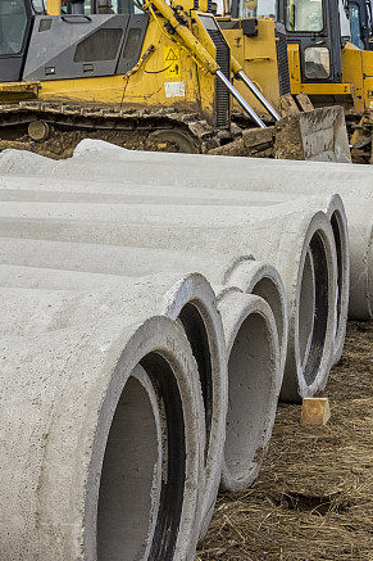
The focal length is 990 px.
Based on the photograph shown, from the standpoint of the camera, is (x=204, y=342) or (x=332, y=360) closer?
(x=204, y=342)

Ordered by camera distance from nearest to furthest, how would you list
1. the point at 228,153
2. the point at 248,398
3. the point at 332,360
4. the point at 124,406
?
the point at 124,406, the point at 248,398, the point at 332,360, the point at 228,153

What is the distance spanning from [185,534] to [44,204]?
2.90 meters

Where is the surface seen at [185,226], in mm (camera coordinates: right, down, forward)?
(-6, -264, 4870)

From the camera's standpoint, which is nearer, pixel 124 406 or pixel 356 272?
pixel 124 406

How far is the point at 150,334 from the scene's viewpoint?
8.54ft

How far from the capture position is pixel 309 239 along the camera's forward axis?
191 inches

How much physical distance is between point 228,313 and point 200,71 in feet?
30.9

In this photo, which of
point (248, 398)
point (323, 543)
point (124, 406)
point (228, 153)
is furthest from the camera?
point (228, 153)

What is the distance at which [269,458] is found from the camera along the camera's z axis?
14.1 ft

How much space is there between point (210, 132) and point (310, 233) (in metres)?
7.10

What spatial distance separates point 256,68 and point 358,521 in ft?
37.4

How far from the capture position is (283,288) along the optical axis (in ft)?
14.3

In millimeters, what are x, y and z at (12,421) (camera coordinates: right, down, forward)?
(-417, 337, 2421)

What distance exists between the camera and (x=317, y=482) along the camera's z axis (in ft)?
13.3

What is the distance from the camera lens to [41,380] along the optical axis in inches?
96.8

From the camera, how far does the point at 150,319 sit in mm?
2606

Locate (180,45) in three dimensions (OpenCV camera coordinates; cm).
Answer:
(-8, -300, 1262)

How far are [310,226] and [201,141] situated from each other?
7.03m

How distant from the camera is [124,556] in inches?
113

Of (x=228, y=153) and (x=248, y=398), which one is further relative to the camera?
(x=228, y=153)

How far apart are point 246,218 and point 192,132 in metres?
7.07

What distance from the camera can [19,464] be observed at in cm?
237
